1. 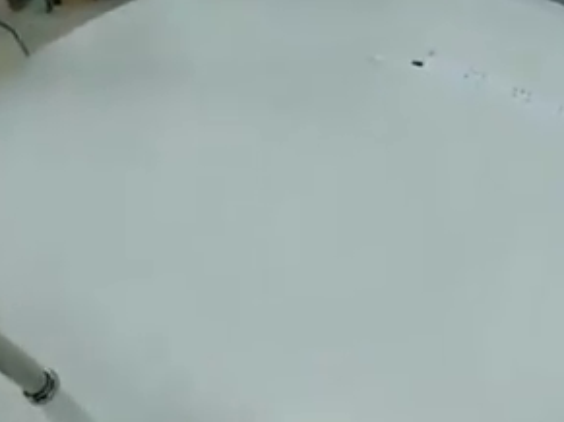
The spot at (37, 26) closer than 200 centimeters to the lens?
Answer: nope
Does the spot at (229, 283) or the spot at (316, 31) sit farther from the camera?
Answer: the spot at (316, 31)
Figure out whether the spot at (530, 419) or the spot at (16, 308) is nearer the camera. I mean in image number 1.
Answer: the spot at (530, 419)
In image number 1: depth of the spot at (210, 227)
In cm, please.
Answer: about 20 centimeters
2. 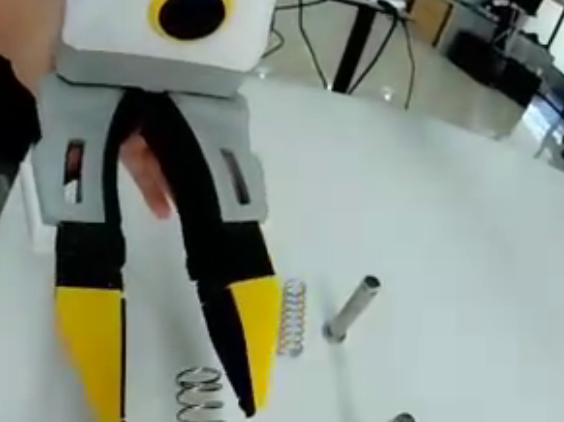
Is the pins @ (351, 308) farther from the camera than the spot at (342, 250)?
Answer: nope
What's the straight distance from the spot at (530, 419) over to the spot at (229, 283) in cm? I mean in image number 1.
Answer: about 14 centimeters
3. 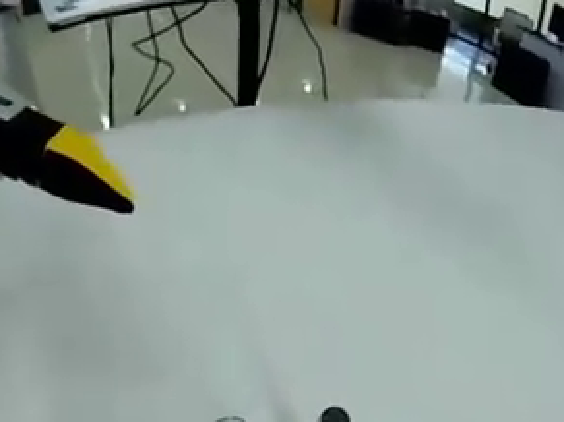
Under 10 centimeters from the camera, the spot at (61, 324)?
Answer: nope
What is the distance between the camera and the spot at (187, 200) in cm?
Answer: about 32 centimeters
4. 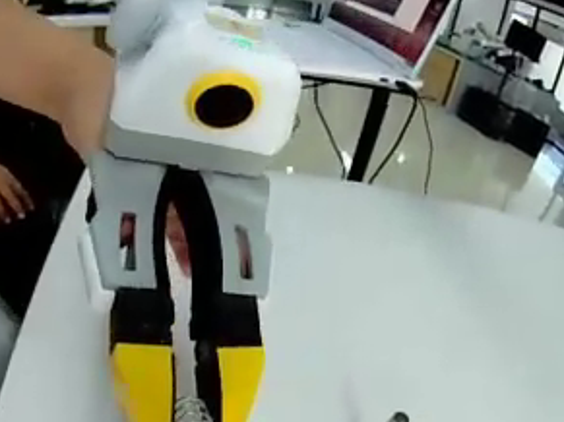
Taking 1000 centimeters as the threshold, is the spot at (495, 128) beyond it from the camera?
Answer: nope
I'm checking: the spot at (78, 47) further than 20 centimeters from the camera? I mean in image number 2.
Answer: nope
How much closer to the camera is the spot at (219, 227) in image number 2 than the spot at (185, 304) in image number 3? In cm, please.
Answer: 8 centimeters
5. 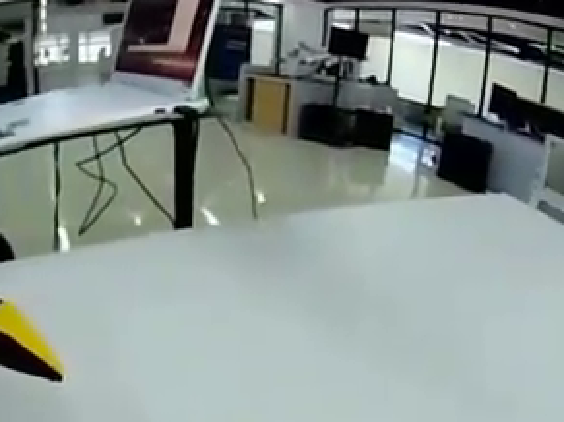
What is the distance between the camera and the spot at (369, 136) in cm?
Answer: about 504 centimeters
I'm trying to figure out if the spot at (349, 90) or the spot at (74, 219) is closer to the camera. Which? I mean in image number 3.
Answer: the spot at (74, 219)
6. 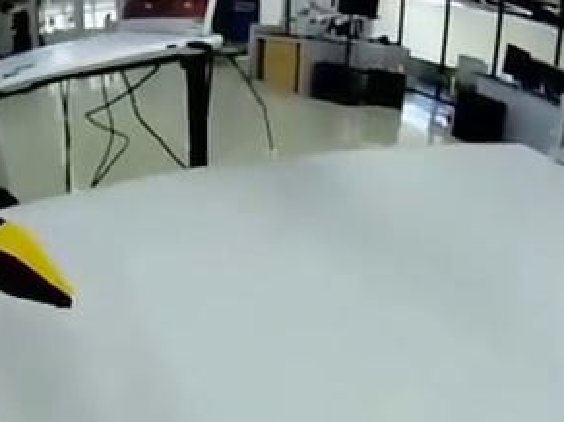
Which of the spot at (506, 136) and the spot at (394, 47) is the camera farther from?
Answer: the spot at (394, 47)
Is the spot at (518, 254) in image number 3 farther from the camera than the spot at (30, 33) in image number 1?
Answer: nope
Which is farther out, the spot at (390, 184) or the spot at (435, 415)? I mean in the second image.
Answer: the spot at (390, 184)
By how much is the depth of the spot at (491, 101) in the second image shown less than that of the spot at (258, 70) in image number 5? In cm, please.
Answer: 132 centimeters
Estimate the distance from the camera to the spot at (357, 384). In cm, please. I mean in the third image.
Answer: about 20 centimeters
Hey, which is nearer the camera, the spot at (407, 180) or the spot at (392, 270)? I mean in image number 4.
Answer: the spot at (392, 270)
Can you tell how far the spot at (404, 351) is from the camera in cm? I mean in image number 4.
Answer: about 33 centimeters
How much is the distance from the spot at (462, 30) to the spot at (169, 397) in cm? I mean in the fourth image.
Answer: about 597 centimeters
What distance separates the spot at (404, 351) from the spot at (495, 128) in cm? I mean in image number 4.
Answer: about 493 centimeters
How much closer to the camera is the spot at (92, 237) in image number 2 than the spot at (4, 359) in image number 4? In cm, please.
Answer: 11 centimeters
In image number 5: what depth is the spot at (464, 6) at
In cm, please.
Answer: about 483 centimeters
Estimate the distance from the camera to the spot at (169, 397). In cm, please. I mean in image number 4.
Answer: about 13 centimeters
